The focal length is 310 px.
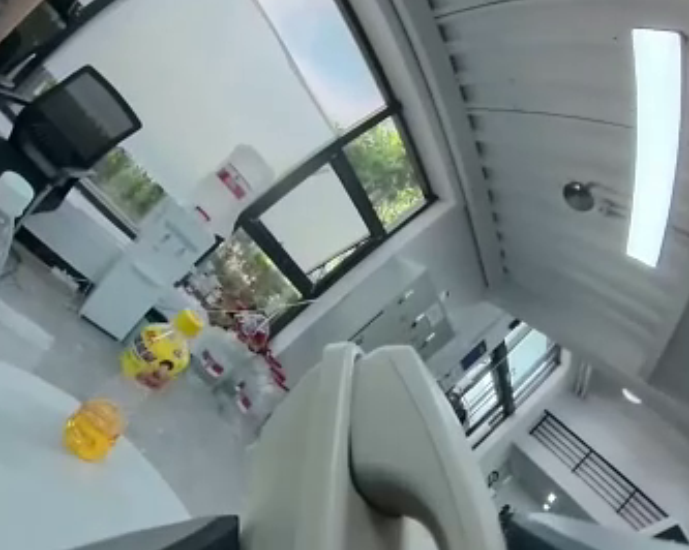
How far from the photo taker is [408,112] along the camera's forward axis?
8.872 ft

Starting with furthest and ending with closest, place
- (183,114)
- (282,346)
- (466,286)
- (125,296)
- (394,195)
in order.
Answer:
(466,286)
(394,195)
(282,346)
(183,114)
(125,296)

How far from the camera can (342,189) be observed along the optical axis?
9.253ft

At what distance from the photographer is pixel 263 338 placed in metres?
2.559

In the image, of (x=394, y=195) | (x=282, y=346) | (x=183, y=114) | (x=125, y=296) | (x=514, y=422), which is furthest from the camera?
(x=514, y=422)

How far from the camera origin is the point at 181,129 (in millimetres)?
2140

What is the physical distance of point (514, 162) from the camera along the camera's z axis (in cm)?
246.5

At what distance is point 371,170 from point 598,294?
2.361 metres

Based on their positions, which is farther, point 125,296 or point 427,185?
point 427,185

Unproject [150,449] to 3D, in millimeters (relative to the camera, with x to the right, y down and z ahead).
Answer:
(-956, 766, 1212)

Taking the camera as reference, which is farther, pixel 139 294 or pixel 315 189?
pixel 315 189

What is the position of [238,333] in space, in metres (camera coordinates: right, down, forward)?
(-0.811, 0.424, 2.322)

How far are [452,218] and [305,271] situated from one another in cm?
152.5

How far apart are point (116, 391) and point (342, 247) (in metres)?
2.775

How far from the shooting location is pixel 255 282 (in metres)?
2.725

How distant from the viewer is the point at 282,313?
283.0 centimetres

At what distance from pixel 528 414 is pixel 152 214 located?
8.348 meters

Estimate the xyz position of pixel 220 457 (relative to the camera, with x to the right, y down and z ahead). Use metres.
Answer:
(-0.779, 1.052, 1.601)

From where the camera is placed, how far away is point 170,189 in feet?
7.348

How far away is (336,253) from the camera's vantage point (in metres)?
3.033

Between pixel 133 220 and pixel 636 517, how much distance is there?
10217mm

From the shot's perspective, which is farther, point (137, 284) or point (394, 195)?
point (394, 195)

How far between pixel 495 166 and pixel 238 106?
2.137m
